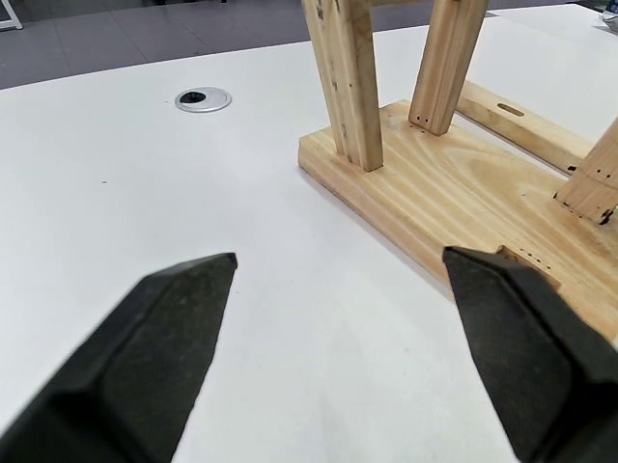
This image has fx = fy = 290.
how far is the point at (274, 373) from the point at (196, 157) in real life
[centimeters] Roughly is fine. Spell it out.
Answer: Twenty centimetres
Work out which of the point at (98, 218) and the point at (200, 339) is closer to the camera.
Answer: The point at (200, 339)
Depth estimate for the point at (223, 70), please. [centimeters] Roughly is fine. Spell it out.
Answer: Thirty-seven centimetres
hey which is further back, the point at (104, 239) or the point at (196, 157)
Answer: The point at (196, 157)
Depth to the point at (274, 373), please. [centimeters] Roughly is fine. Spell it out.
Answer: Fifteen centimetres
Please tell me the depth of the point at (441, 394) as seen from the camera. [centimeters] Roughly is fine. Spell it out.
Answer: Fifteen centimetres
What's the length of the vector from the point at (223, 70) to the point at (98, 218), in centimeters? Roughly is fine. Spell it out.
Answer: Twenty-six centimetres
